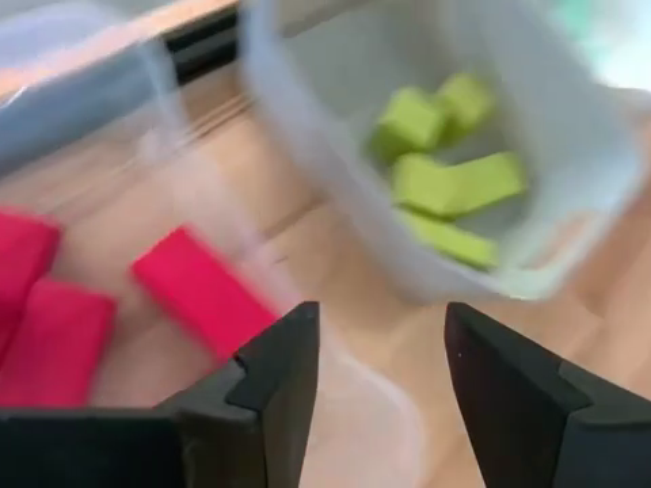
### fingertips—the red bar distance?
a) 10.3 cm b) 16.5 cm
a)

